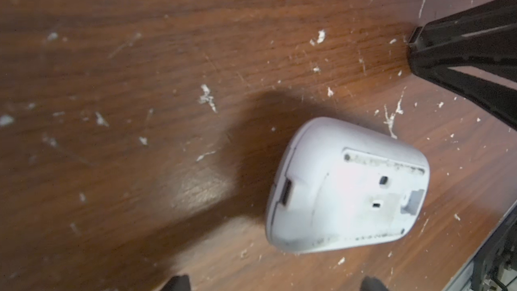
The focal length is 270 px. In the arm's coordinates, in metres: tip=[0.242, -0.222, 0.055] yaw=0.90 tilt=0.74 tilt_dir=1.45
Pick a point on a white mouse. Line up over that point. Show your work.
White mouse: pixel (346, 188)
Going straight down, the gripper lands at: (231, 243)
Gap right in the picture ≈ 0.038 m
Gap up in the picture ≈ 0.023 m
Picture right, in the arm's axes = (cos(yaw), sin(yaw)) = (cos(0.90), sin(0.90)) = (0.622, 0.783)
Picture up, in the arm's axes = (-sin(yaw), cos(yaw)) = (-0.783, 0.622)
Move = gap right × picture right + gap up × picture up = 0.038 × (0.622, 0.783) + 0.023 × (-0.783, 0.622) = (0.006, 0.044) m
New position = tip + move = (0.242, -0.222) + (0.006, 0.044) = (0.248, -0.178) m
Length of the move = √(0.006² + 0.044²) = 0.044 m
Lined up before the move (within 0.02 m)? 0.044 ≥ 0.02, so no
